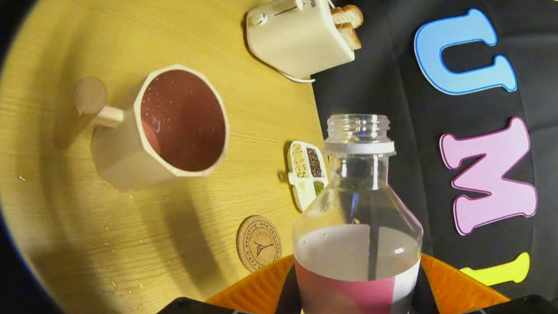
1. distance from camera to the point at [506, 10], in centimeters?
About 43.3 cm.
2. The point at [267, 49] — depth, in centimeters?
About 41.3 cm.
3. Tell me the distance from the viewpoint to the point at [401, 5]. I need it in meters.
About 0.608 m.
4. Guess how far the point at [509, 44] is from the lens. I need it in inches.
About 17.9 in.
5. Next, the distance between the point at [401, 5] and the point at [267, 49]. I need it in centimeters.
About 55.9 cm.
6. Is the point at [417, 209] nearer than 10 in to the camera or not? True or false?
False.
